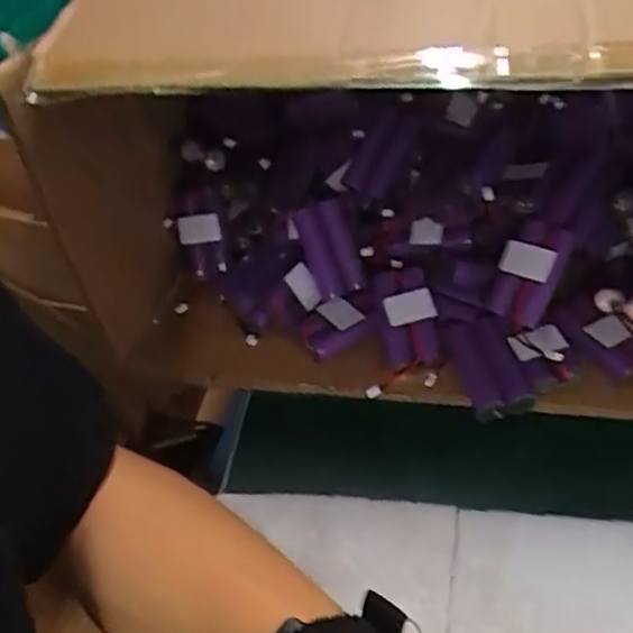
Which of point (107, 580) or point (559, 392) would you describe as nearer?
point (107, 580)

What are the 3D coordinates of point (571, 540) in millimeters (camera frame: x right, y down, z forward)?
(128, 112, 341)

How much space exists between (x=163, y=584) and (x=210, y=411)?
0.17 meters

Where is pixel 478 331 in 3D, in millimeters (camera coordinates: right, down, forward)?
(104, 10, 438)

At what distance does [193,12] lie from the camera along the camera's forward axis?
1.243 feet

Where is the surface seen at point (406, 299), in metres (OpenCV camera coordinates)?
(0.059, -0.011, 0.443)

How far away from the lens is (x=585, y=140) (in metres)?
0.48

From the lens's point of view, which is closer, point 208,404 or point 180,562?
point 180,562

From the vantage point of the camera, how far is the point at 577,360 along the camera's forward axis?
42.0 centimetres

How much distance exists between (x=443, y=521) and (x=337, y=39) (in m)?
0.25

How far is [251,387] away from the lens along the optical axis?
451mm

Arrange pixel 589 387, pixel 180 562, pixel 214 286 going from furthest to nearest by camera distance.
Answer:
pixel 214 286 → pixel 589 387 → pixel 180 562

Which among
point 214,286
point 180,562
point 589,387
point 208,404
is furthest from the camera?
point 214,286

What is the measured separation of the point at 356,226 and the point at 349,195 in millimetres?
23

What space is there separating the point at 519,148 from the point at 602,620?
0.32 meters

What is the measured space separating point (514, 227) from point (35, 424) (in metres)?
0.31

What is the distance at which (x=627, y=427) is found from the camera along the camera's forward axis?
1.332 feet

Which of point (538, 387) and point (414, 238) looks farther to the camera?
point (414, 238)

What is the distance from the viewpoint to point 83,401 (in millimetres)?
355

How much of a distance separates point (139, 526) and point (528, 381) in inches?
9.47

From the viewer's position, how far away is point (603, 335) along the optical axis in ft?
1.40

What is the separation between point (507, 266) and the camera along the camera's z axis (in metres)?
0.43

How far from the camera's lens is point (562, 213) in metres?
0.43
